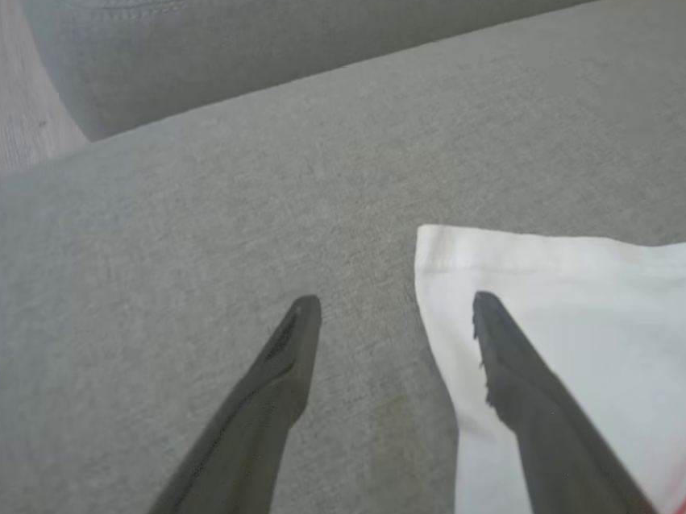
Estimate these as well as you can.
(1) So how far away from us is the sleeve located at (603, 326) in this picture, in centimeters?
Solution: approx. 13.6 cm
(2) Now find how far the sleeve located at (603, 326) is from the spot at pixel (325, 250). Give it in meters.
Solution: approx. 0.111 m
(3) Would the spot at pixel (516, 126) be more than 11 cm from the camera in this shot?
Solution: yes
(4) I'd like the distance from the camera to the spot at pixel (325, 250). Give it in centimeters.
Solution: approx. 16.0 cm
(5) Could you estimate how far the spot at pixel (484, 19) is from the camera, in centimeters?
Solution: approx. 34.3 cm
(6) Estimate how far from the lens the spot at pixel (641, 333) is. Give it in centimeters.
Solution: approx. 13.3 cm
